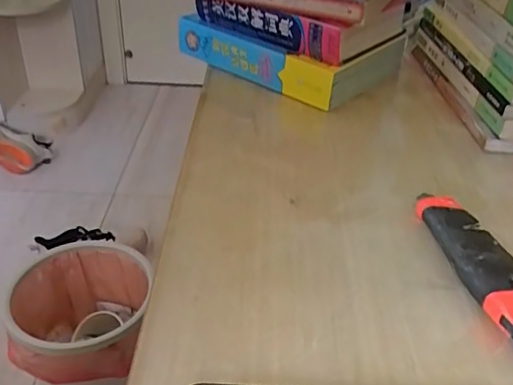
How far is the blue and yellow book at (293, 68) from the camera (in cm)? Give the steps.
Edges: (178, 48), (400, 66)
Actual span ≈ 24.7 cm
Span in pixels = √((400 - 178)² + (66 - 48)²) = 223 px
Focal length ≈ 540 px
Distance = focal length × actual span / span in pixels = 540 × 24.7 / 223 = 59.8 cm
